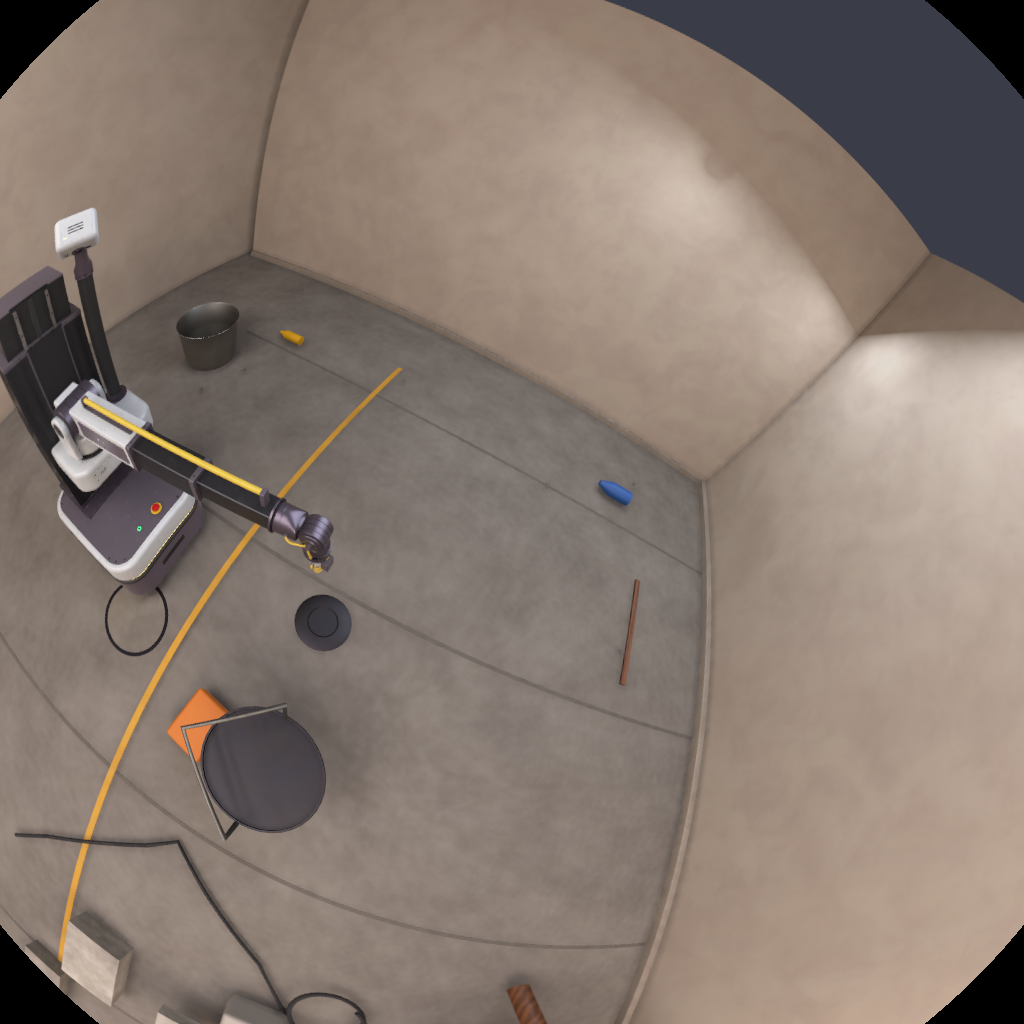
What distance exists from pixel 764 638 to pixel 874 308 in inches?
82.08

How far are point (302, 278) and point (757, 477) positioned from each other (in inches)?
140.46

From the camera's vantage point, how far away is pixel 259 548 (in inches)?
52.96

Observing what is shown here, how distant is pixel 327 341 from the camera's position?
6.912ft

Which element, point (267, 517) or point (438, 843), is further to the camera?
point (438, 843)

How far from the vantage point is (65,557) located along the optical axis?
0.873 metres

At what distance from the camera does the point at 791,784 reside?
1.009m

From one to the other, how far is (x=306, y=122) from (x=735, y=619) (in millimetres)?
4156

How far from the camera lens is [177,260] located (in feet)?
5.540

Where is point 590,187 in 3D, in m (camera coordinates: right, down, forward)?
(0.428, -1.769, 1.625)

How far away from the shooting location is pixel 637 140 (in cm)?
134.3

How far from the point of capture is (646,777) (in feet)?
4.724

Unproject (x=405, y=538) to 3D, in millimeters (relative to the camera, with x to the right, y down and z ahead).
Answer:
(-454, 113, 1648)

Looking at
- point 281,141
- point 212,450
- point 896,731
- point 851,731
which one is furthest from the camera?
point 281,141

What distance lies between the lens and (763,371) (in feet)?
6.790

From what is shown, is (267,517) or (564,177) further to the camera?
(564,177)

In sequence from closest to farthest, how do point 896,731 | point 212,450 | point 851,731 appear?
point 896,731, point 851,731, point 212,450

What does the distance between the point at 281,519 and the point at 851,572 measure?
2.048 metres

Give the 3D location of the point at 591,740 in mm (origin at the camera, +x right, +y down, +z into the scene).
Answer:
(336, 965, 1462)

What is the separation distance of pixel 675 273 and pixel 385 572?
2.184 m

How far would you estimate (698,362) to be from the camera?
220.1 cm

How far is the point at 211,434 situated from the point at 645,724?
2.457m

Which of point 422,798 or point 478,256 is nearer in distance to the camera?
point 422,798
